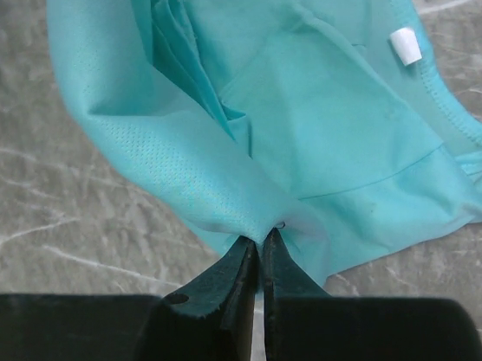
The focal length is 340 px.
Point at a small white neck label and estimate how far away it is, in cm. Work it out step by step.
Pixel: (402, 39)
Opposite edges: (399, 30), (414, 61)
Span in pixels = sqrt((414 - 399)^2 + (61 - 30)^2) = 34 px
True span ≈ 2.4 cm
Distance = focal length * true span / span in pixels = 340 * 2.4 / 34 = 24.0 cm
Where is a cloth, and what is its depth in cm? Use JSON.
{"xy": [262, 108], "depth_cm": 26.1}
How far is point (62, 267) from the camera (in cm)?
31.7
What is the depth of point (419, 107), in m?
0.24
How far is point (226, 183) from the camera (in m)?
0.14
